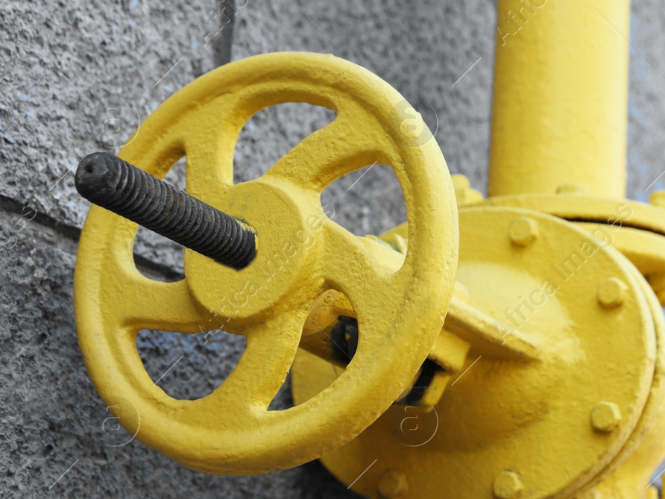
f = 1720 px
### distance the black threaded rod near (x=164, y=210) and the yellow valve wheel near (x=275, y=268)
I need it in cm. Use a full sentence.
A string stretched from the black threaded rod near (x=164, y=210) to the yellow valve wheel near (x=275, y=268) would measure 6.2 cm.

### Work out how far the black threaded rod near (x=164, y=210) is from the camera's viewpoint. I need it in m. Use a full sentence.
The depth of the black threaded rod near (x=164, y=210) is 0.731 m.

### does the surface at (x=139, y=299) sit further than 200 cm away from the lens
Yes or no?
No

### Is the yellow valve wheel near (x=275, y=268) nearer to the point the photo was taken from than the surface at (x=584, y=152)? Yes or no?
Yes

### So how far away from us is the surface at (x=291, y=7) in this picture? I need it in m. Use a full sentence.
Relative to the camera, the surface at (x=291, y=7) sits at a depth of 1.013 m.

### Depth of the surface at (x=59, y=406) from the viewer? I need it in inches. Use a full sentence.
The range from the camera to the surface at (x=59, y=406) is 32.4 in.

